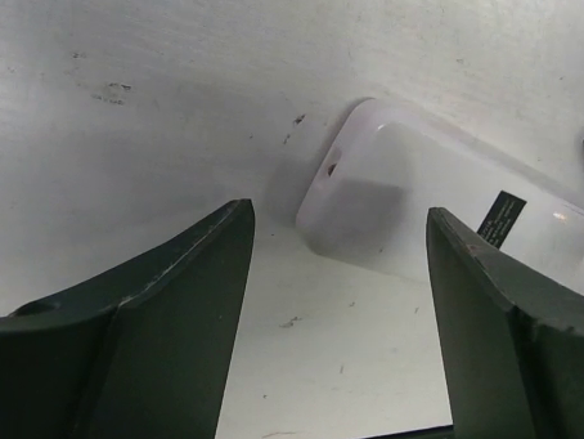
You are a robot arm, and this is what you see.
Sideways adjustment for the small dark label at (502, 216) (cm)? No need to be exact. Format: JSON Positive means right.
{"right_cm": 6}

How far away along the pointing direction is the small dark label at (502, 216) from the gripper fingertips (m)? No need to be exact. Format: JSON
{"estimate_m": 0.02}

